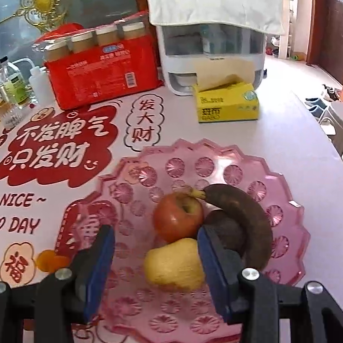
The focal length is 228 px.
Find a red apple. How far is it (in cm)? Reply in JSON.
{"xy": [179, 218], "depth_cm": 26.1}
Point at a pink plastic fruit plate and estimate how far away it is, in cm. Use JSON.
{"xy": [140, 306], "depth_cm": 21.3}
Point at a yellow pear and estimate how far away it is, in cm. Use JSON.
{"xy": [174, 267], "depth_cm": 21.0}
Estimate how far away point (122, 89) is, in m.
0.574
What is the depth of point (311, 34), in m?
2.011
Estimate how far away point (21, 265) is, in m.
0.297
